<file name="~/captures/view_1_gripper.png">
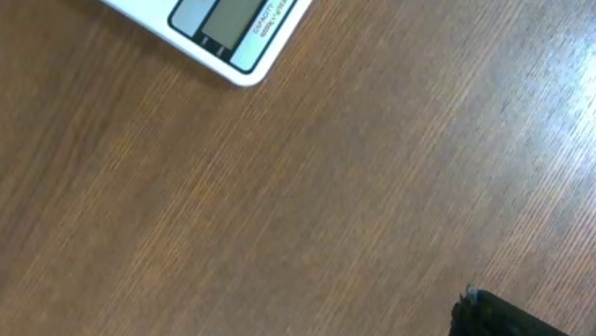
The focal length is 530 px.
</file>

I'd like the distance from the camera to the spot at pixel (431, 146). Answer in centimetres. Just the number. 31.9
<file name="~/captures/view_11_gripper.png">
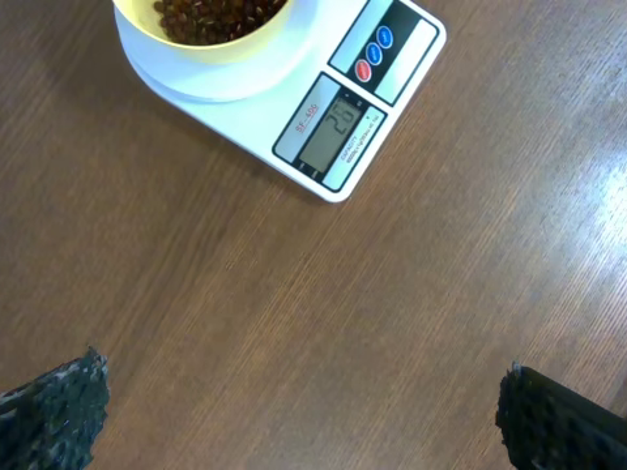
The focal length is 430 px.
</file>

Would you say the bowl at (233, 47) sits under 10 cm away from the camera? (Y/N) N
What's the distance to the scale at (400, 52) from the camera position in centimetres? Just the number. 30.0
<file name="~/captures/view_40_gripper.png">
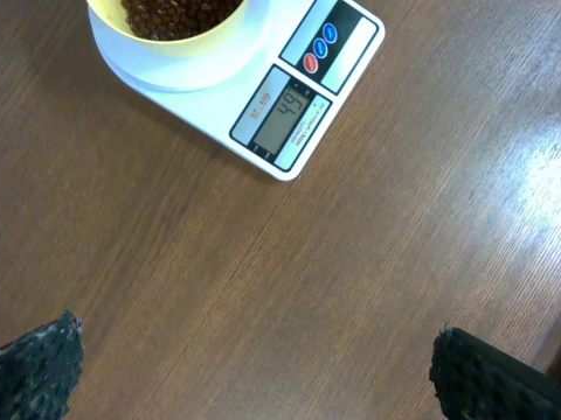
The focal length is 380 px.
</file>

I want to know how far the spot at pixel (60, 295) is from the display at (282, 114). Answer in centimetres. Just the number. 23.1
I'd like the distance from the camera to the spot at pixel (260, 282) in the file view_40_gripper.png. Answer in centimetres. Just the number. 30.3
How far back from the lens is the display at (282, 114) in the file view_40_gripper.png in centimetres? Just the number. 29.5
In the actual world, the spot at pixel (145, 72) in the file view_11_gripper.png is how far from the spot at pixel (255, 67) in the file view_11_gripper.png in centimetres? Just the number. 7.9
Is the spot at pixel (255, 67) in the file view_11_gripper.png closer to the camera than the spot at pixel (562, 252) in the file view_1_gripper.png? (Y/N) Y
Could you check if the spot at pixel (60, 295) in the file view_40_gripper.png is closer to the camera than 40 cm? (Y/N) Y
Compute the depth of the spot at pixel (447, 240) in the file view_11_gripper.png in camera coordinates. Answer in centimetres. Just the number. 30.6
